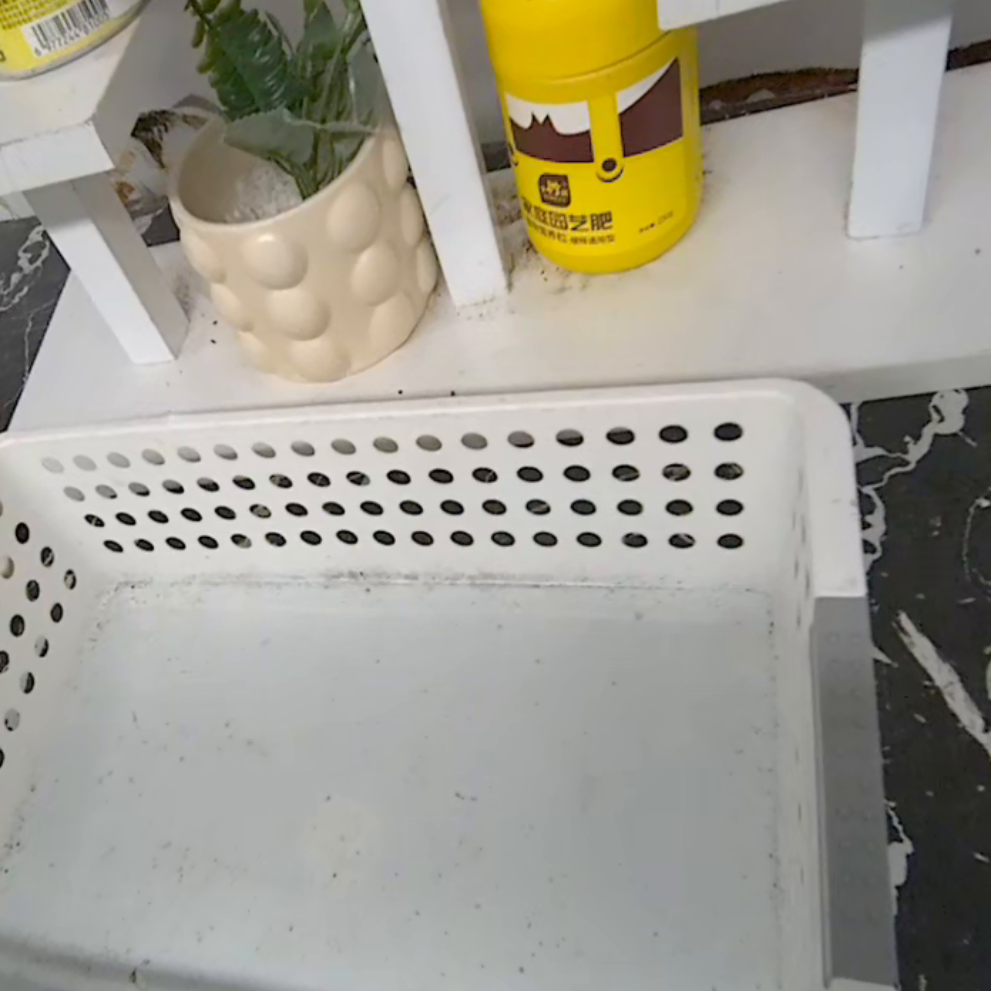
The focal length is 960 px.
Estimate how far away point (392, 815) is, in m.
0.32
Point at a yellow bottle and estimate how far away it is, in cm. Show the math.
Position in the image: (588, 80)
Edge pixels: (500, 94), (695, 57)
Size in the image = sqrt((695 - 500)^2 + (94 - 57)^2) = 198 px
True size: about 6.8 cm
Distance = focal length * true size / size in the image = 960 * 6.8 / 198 = 33.0 cm
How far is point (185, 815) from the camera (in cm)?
33.9
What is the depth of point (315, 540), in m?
0.37
